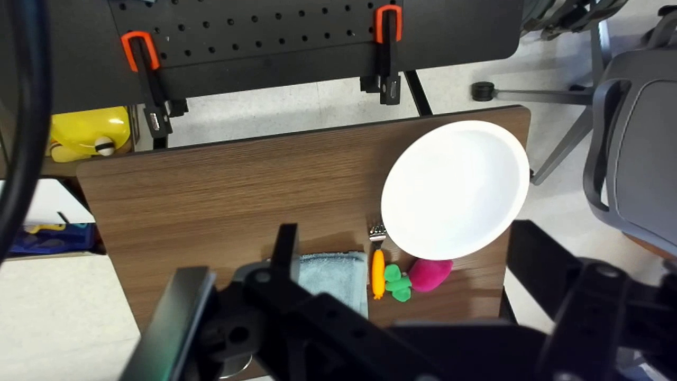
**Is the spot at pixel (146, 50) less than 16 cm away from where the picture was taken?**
no

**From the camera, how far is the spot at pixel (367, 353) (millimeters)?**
76 mm

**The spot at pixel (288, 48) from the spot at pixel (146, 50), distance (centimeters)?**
14.8 cm

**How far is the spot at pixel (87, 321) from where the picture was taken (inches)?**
60.4 in

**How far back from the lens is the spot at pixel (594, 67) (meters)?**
1.288 m

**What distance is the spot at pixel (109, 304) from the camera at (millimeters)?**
1512 mm

